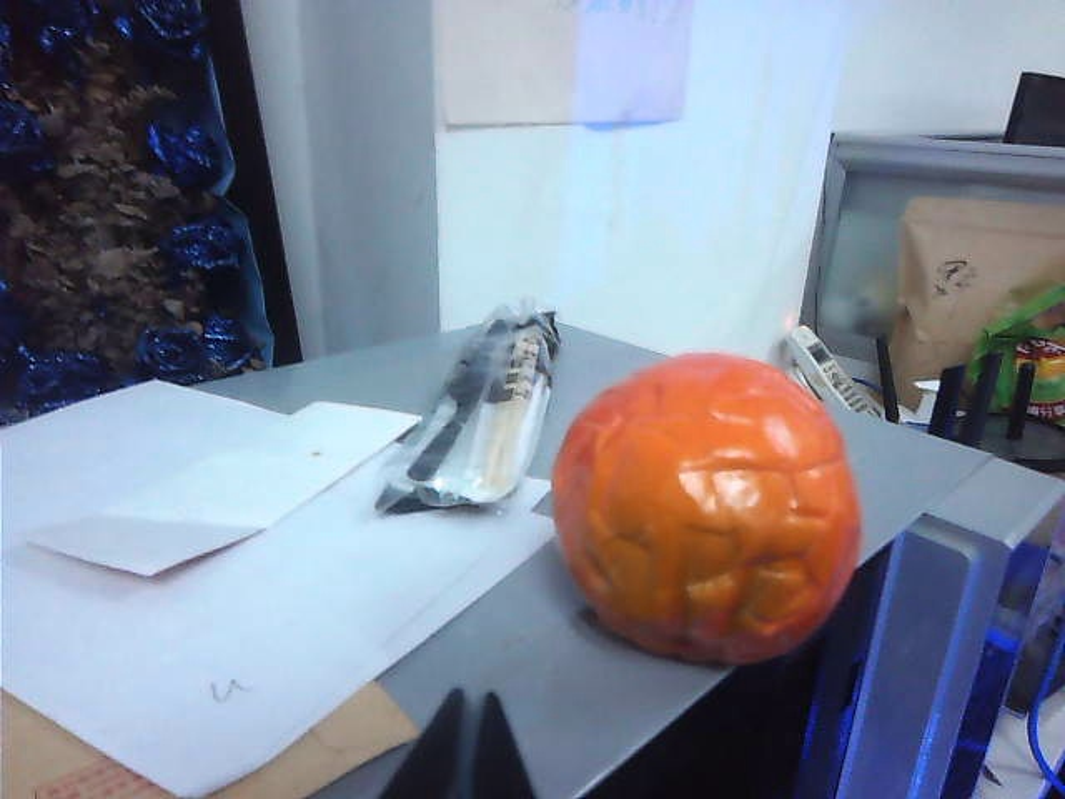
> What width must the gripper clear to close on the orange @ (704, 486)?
Approximately 2.7 inches.
